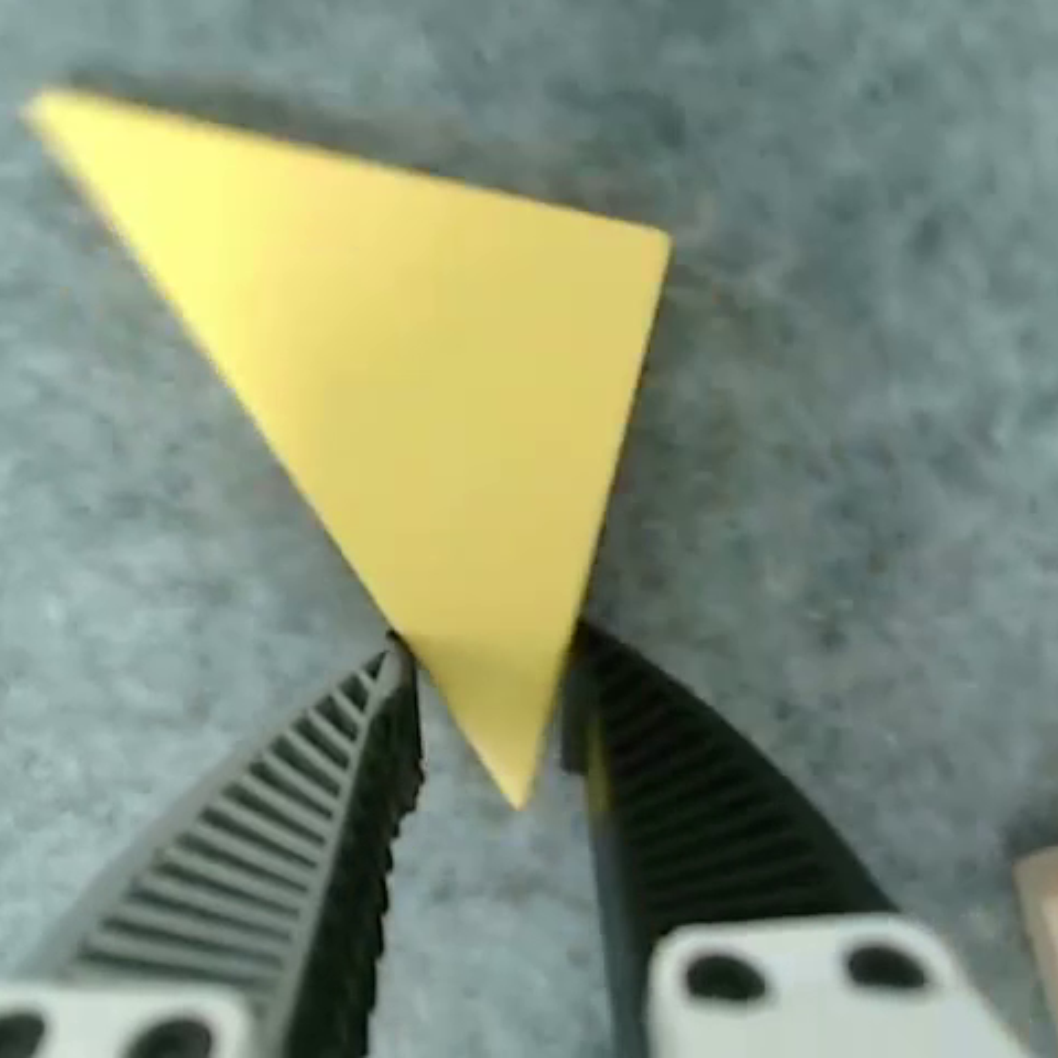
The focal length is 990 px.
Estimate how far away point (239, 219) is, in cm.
11.4
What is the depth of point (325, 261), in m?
0.114
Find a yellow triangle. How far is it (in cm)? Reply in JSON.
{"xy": [426, 340], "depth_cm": 11.7}
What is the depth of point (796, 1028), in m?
0.070
